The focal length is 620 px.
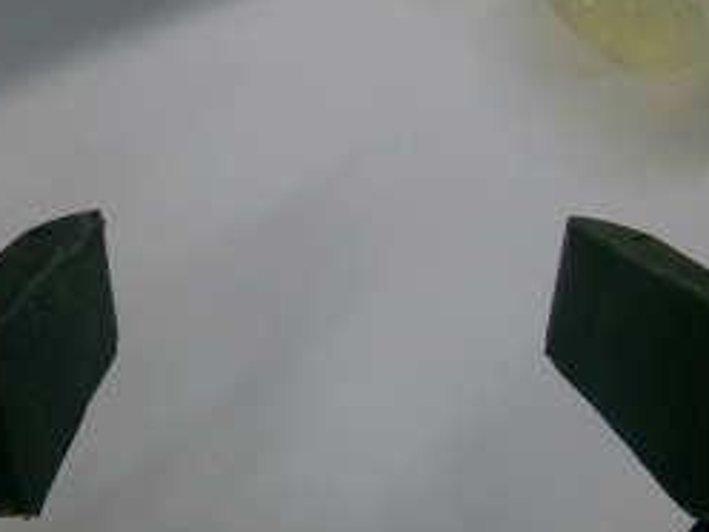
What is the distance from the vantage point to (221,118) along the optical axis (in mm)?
195

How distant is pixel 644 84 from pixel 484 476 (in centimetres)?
17.8

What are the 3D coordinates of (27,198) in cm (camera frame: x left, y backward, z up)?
(9.2, -16.5, 1.9)

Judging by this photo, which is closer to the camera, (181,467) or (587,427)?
(181,467)

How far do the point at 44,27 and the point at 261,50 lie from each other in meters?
0.070

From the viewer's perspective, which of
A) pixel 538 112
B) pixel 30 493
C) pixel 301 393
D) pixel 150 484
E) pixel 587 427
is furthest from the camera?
pixel 538 112

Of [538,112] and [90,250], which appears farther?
[538,112]

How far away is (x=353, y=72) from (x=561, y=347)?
139 mm

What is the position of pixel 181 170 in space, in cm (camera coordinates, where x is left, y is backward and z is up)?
(5.3, -18.4, 2.9)

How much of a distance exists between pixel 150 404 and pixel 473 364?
0.094 metres

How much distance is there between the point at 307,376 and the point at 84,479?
63mm

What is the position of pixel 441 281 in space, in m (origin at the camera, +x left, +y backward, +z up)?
(-0.027, -0.198, -0.005)

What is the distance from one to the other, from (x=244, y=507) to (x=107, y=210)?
90mm

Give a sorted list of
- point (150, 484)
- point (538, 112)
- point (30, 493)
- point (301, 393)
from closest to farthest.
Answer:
1. point (30, 493)
2. point (150, 484)
3. point (301, 393)
4. point (538, 112)

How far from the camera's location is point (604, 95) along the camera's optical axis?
25.4 cm

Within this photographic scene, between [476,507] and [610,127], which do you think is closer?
[476,507]

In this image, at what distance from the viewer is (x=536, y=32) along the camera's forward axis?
256mm

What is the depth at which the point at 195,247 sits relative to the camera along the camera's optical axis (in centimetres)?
17.6

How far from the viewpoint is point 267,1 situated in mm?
220

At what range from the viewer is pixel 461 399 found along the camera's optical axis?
0.184 m

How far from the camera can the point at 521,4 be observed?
0.854 ft

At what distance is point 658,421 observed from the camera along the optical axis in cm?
9.1

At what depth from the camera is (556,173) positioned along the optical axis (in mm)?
230
